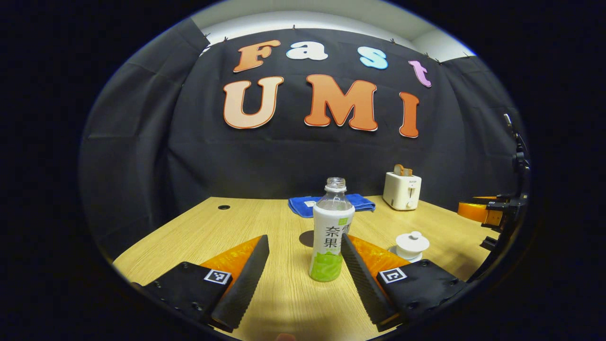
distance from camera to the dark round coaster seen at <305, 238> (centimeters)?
That's 39.7 cm.
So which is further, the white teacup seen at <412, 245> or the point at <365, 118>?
That's the point at <365, 118>.
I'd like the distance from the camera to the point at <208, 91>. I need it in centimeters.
Somewhere near 59.1 cm.
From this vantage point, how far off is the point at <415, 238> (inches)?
Its depth is about 9.3 in.
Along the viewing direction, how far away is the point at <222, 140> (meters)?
0.648 m from the camera.
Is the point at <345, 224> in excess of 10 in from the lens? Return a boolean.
False
